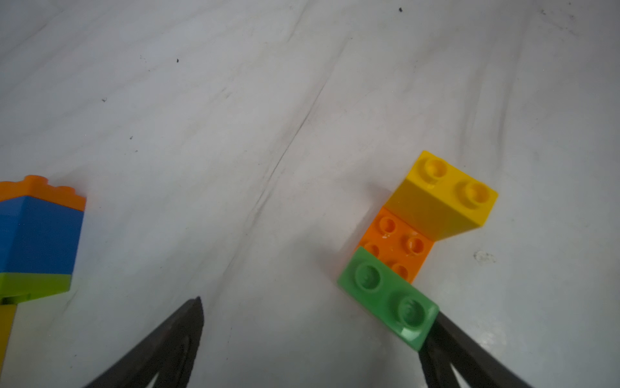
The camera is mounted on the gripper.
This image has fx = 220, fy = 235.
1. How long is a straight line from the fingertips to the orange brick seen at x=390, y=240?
5.1 cm
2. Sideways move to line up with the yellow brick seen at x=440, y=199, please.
5.0 cm right
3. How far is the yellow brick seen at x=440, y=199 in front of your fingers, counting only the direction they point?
0.9 cm
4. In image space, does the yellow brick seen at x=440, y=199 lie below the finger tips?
no
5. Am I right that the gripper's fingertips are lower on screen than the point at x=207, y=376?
no
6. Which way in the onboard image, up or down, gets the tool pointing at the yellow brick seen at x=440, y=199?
up
